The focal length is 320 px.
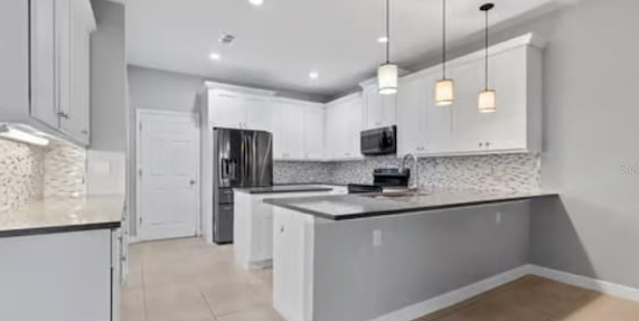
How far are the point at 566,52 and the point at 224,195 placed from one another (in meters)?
4.44

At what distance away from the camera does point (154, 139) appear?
4913mm

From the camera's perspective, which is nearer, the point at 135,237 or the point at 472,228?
the point at 472,228

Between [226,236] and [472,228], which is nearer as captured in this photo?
[472,228]

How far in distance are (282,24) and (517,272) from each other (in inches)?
141

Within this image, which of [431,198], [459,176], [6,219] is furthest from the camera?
[459,176]

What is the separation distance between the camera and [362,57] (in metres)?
4.42

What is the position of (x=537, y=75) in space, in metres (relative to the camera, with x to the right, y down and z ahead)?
(2.20, -0.85, 3.23)

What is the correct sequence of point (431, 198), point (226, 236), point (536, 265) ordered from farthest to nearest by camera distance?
point (226, 236) > point (536, 265) > point (431, 198)

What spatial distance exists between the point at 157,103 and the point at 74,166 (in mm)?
2354

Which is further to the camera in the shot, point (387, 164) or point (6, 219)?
point (387, 164)

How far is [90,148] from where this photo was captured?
287 centimetres

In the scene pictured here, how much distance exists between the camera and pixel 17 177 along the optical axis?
2.04 m

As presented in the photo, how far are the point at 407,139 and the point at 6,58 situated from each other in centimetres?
386

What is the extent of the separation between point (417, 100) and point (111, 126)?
3.45 meters

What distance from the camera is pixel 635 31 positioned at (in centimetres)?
277

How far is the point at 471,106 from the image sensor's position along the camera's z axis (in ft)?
11.5

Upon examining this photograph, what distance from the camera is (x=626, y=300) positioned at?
2736mm

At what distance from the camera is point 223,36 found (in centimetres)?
367

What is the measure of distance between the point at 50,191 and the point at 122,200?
79 centimetres

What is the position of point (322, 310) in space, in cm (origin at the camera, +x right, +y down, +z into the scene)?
(2, 95, 198)

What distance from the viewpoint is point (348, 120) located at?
539 centimetres

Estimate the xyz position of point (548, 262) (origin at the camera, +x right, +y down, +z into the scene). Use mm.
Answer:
(2382, 1060, 3278)
